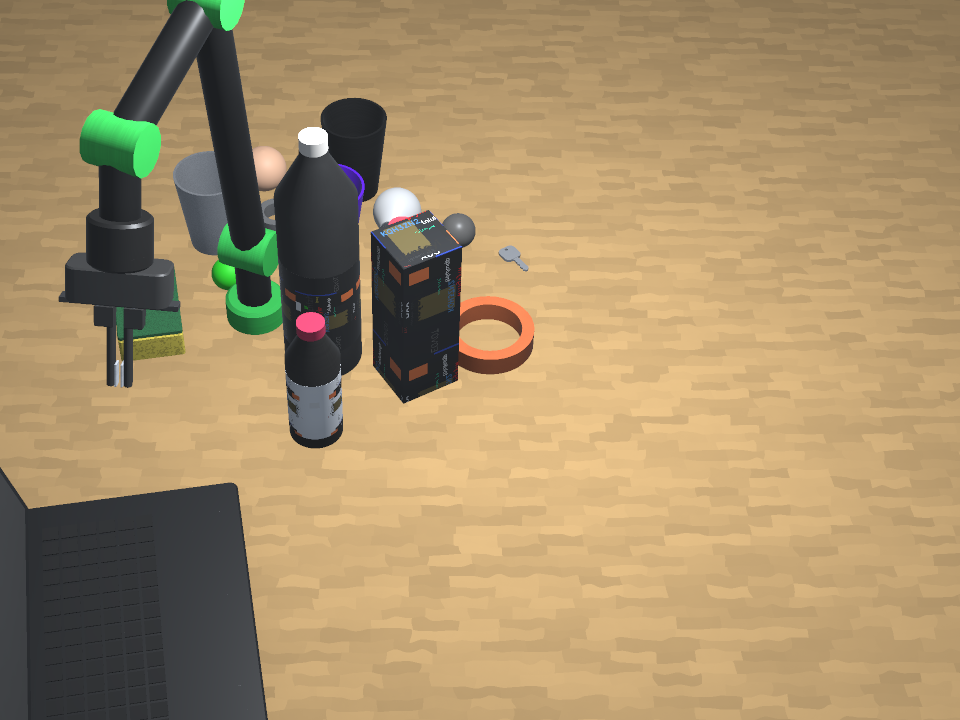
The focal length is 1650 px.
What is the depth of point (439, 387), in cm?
185.6
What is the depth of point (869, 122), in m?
2.230
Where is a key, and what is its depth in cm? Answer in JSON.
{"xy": [512, 256], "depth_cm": 201.2}
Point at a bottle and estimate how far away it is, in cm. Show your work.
Location: (320, 246)
Edge pixels: (278, 253), (358, 250)
Apparent size = √((358 − 278)² + (253 − 250)²) = 80 px
Actual size ≈ 8.4 cm
Depth = focal length × actual size ÷ apparent size = 1650 × 8.4 ÷ 80 = 173.2 cm
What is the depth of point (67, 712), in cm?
153.5
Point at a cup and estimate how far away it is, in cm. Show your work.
Location: (201, 200)
Edge pixels: (191, 155), (211, 254)
Apparent size = √((211 − 191)² + (254 − 155)²) = 101 px
Actual size ≈ 12.0 cm
Depth = focal length × actual size ÷ apparent size = 1650 × 12.0 ÷ 101 = 196.0 cm
